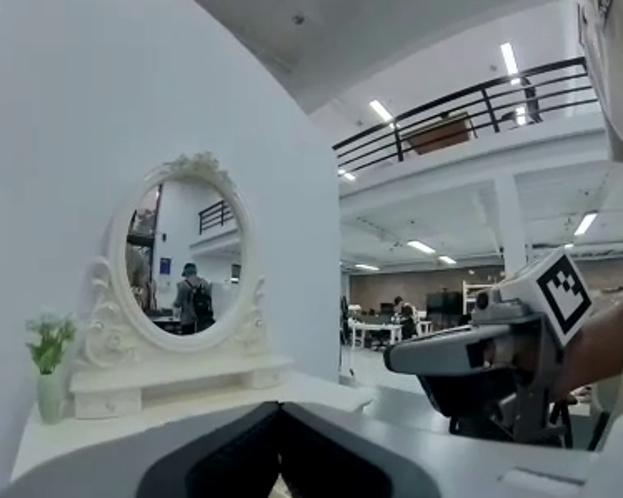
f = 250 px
pixel (265,90) depth = 1.29 m.
farther from viewpoint pixel (307,60) vs pixel (482,195) = Pixel (307,60).
pixel (363,287) compared to pixel (347,388), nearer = Pixel (347,388).
lens-to-pixel (482,194) distance = 3.12 m.
distance from pixel (363,287) to pixel (482,194) = 4.33 m.
distance camera to pixel (312,54) = 4.63 m.
